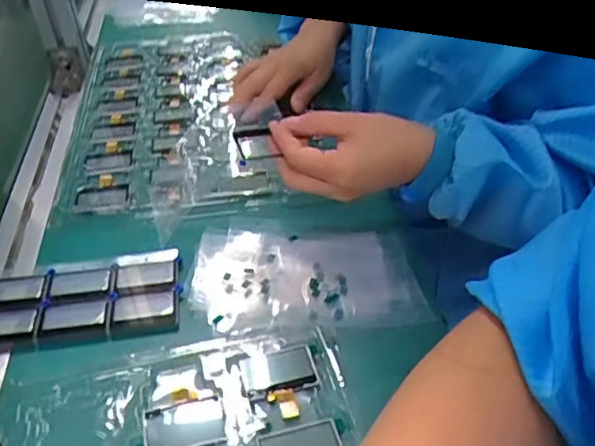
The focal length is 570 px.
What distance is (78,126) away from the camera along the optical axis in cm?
59.9

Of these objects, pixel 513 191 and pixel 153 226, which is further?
pixel 153 226

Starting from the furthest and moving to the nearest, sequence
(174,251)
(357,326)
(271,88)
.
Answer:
(271,88) > (174,251) > (357,326)

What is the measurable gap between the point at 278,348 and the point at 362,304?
7.1cm

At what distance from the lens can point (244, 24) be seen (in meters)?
0.923

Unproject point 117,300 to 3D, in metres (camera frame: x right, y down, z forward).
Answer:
(-0.129, 0.056, 0.406)

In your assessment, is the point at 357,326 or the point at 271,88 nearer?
the point at 357,326

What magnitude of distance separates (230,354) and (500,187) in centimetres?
22.3

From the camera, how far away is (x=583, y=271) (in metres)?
0.263

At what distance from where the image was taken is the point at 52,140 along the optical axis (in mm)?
587

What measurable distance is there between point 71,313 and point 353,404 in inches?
8.11

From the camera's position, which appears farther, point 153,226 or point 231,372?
point 153,226

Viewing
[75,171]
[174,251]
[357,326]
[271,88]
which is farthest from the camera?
[271,88]

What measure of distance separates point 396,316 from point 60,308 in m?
0.238

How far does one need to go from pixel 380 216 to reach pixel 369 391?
15.7 cm

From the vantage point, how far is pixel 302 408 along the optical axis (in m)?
0.346

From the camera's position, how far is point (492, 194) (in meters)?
0.415

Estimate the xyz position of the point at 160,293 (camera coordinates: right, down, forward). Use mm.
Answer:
(-100, 52, 414)

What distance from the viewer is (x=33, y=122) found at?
0.626m

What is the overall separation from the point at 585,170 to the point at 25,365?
42.3 centimetres

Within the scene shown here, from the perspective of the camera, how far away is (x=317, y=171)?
1.360ft

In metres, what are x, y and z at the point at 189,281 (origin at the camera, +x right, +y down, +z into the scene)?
(-0.081, 0.044, 0.427)

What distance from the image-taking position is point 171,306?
15.83 inches
